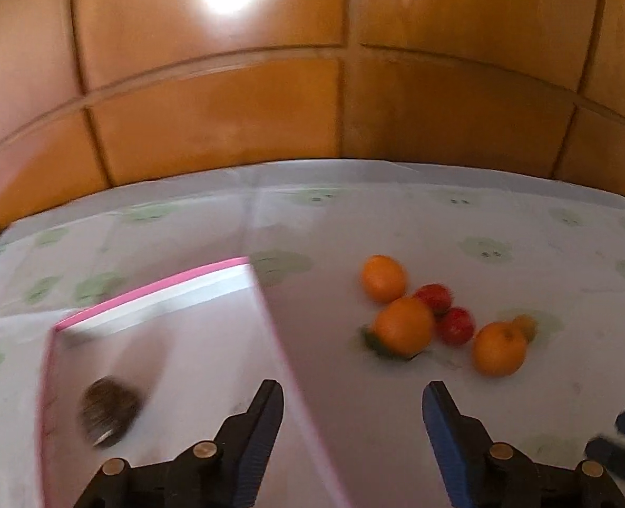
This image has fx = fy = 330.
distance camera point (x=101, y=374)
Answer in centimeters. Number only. 20.3
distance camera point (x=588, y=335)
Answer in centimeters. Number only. 21.4
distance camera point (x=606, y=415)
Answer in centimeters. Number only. 15.3
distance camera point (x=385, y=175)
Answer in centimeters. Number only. 40.9
